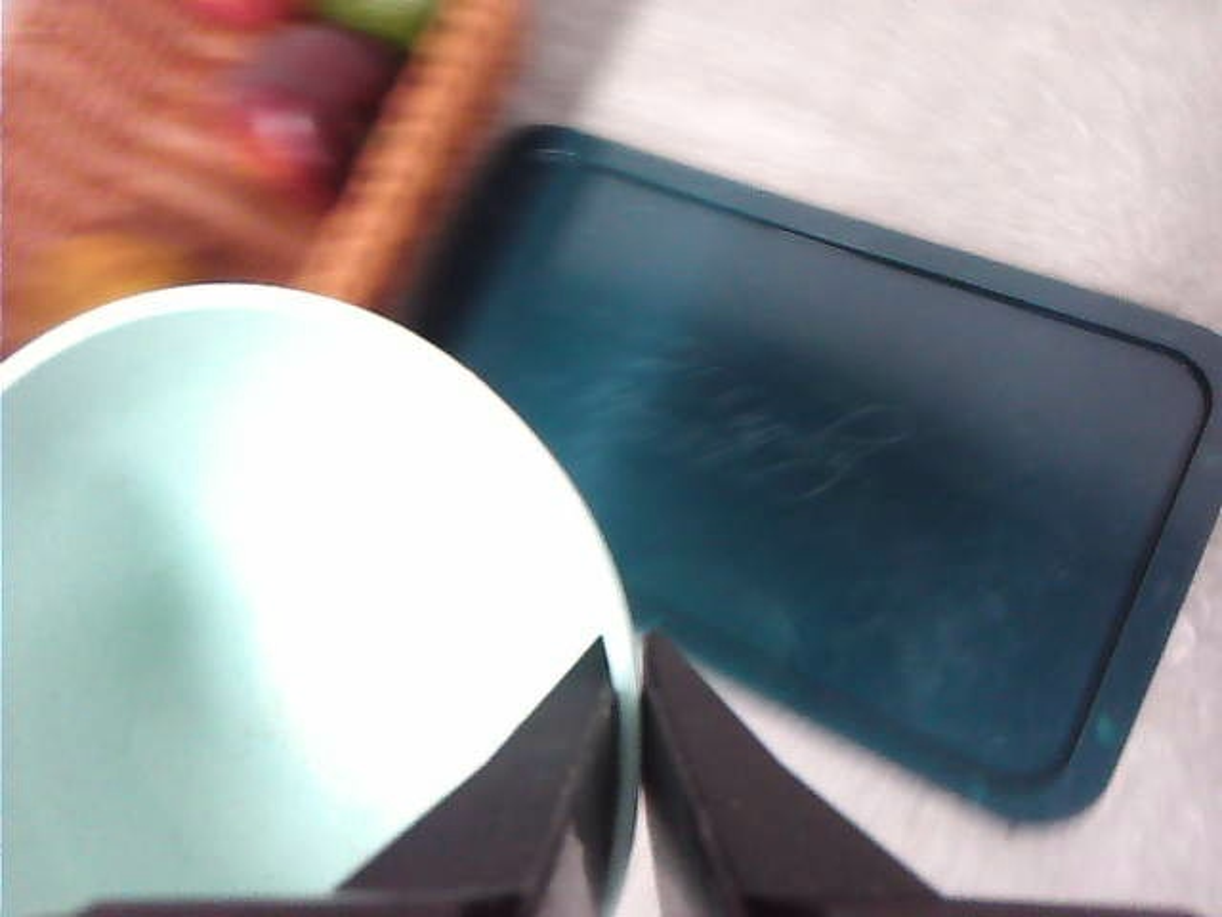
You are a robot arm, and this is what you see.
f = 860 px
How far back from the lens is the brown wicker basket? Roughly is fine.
The brown wicker basket sits 14 in from the camera.
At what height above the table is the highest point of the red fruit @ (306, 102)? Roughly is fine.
Measured up from the table, the highest point of the red fruit @ (306, 102) is at 3 in.
